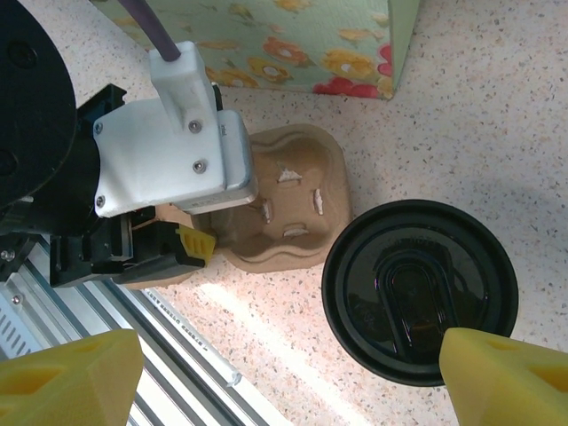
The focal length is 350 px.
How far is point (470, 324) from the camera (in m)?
0.149
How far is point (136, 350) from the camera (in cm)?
9.1
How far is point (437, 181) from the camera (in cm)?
25.8
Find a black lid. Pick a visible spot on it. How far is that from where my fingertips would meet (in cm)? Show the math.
Where the fingertips would meet: pixel (290, 345), depth ≈ 9.3 cm
Black lid: pixel (414, 270), depth ≈ 15.8 cm
Ahead = object depth - fingertip depth = 15.8 - 9.3 = 6.5 cm
Right of the fingertips ≈ 5.8 cm
Down from the fingertips ≈ -1.0 cm
Total distance = √(ahead² + right² + down²) = √(6.5² + 5.8² + (-1.0)²) = 8.8 cm
